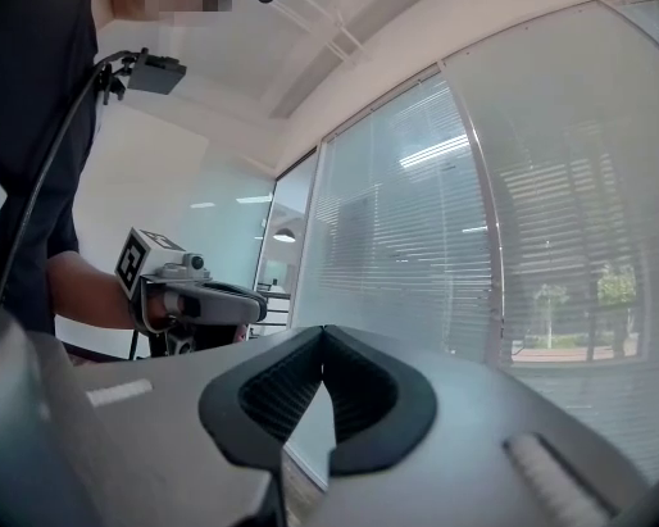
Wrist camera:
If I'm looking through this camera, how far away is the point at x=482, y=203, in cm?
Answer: The camera is 51.0 centimetres from the point at x=482, y=203.
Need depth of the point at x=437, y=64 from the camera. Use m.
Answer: Roughly 0.612 metres.
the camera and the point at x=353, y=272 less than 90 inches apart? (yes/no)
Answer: Yes.
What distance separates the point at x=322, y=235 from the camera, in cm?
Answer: Depth: 113.6 centimetres.
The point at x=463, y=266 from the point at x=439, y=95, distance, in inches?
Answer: That's roughly 31.4 inches.
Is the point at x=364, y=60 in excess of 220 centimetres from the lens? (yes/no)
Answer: No.
